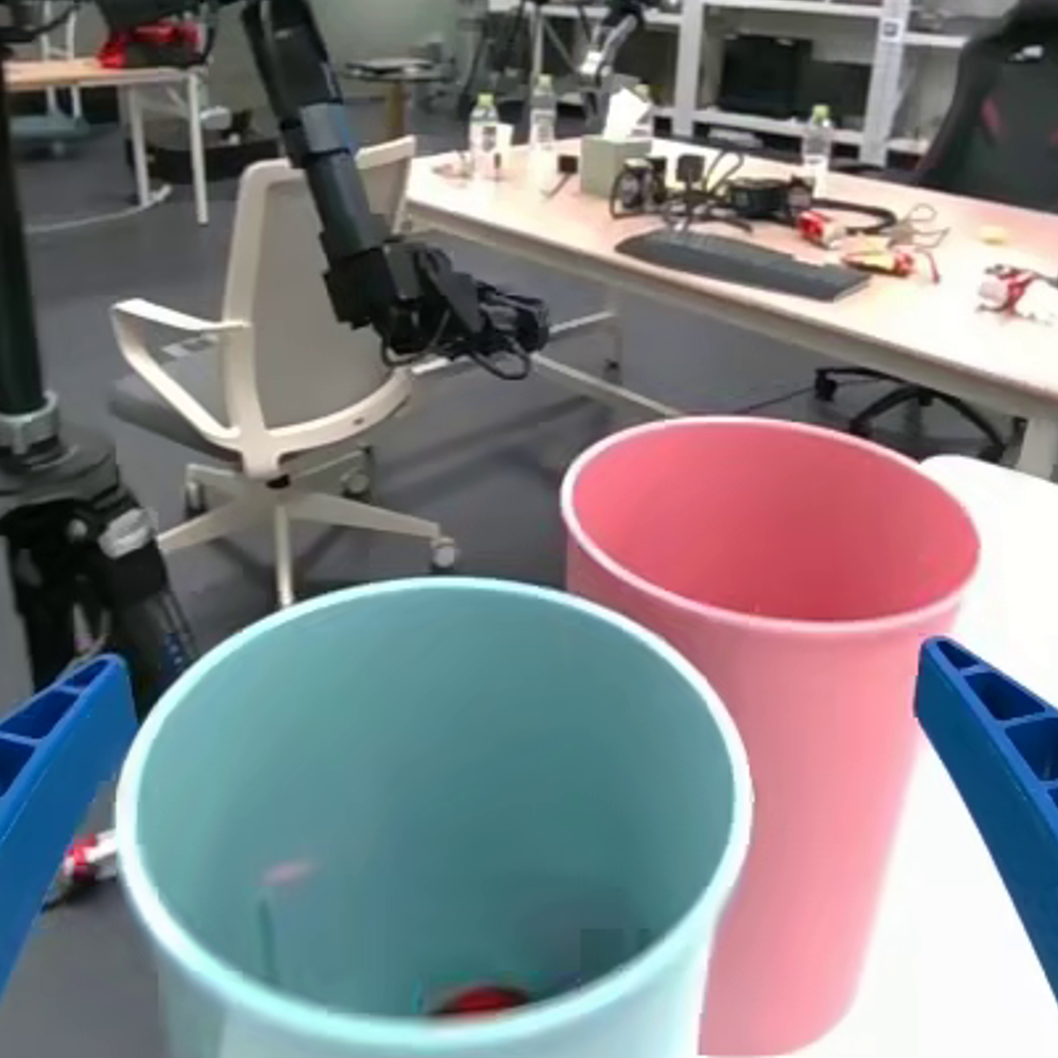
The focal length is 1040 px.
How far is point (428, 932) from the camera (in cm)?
37.6
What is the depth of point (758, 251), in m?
1.881
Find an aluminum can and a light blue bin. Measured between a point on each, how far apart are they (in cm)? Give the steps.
Aluminum can: pixel (470, 1001), depth: about 38.2 cm
Light blue bin: pixel (434, 605), depth: about 34.7 cm
Difference in the image plane: about 15.5 cm
Depth difference = 38.2 - 34.7 = 3.5 cm
Distance = sqrt(difference in the image plane^2 + depth difference^2) = sqrt(15.5^2 + 3.5^2) = 15.9 cm
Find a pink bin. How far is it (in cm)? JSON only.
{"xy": [790, 856], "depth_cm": 37.6}
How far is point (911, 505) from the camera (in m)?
0.438
